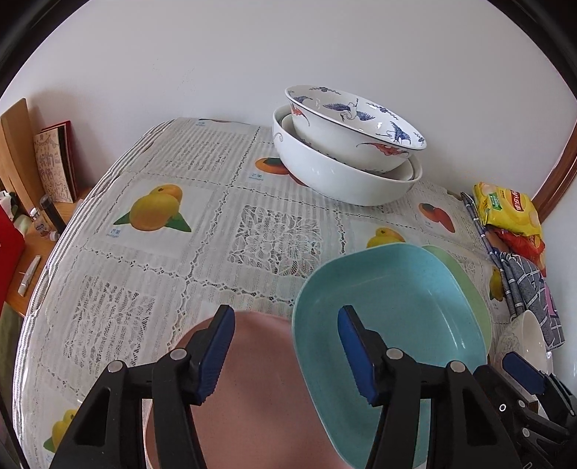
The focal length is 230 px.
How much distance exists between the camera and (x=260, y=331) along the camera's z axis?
0.138m

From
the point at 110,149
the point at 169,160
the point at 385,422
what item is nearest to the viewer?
the point at 385,422

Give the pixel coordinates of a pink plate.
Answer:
(260,394)

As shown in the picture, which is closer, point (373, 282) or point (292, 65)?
point (373, 282)

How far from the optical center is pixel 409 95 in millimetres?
295

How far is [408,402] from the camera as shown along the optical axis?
0.047m

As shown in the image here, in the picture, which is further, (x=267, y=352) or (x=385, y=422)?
(x=267, y=352)

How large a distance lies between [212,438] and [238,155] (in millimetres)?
302

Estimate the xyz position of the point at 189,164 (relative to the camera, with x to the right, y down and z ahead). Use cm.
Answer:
(-12.3, -9.0, 25.7)

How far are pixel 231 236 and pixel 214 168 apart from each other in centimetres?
11.0

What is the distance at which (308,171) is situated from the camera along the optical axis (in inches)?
8.54

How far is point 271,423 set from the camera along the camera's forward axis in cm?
11.1

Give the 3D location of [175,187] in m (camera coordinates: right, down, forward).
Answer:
(-0.124, -0.054, 0.226)

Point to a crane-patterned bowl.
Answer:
(349,125)

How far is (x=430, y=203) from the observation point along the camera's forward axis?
1.084ft

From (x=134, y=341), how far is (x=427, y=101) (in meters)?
0.507

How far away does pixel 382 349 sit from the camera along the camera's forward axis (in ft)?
0.246

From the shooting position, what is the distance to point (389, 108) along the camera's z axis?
0.319m

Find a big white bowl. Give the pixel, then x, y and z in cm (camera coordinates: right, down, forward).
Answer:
[338, 176], at (4.6, -5.4, 20.3)

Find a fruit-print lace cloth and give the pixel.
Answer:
(150, 254)

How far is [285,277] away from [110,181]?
0.809ft
